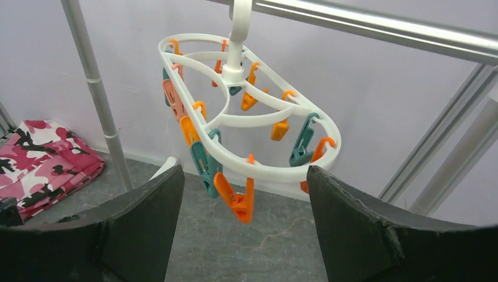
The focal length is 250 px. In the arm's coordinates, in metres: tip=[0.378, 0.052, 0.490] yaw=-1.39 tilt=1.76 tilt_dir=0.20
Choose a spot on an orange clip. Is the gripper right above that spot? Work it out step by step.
Orange clip: pixel (239, 202)
Going straight down, the gripper lands: below the image
Offset right in the image ≈ 0.002 m
Offset up in the image ≈ 0.034 m
Image right, in the arm's axes = (cos(yaw), sin(yaw)) = (cos(-1.39), sin(-1.39)) = (0.180, -0.984)
Image up, in the arm's axes = (-sin(yaw), cos(yaw)) = (0.984, 0.180)
Move = offset right × image right + offset up × image up = 0.002 × (0.180, -0.984) + 0.034 × (0.984, 0.180) = (0.034, 0.004) m
Goal = tip + move = (0.378, 0.052) + (0.034, 0.004) = (0.412, 0.056) m
Length of the move = √(0.034² + 0.004²) = 0.034 m
Lined up (within 0.02 m)? 0.034 ≥ 0.02, so no
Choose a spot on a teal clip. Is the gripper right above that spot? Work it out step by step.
Teal clip: pixel (208, 165)
Going straight down, the gripper lands: below the image
Offset right in the image ≈ -0.028 m
Offset up in the image ≈ 0.058 m
Image right, in the arm's axes = (cos(yaw), sin(yaw)) = (cos(-1.39), sin(-1.39)) = (0.180, -0.984)
Image up, in the arm's axes = (-sin(yaw), cos(yaw)) = (0.984, 0.180)
Move = offset right × image right + offset up × image up = -0.028 × (0.180, -0.984) + 0.058 × (0.984, 0.180) = (0.052, 0.038) m
Goal = tip + move = (0.378, 0.052) + (0.052, 0.038) = (0.430, 0.090) m
Length of the move = √(0.052² + 0.038²) = 0.064 m
Lined up (within 0.02 m)? 0.064 ≥ 0.02, so no
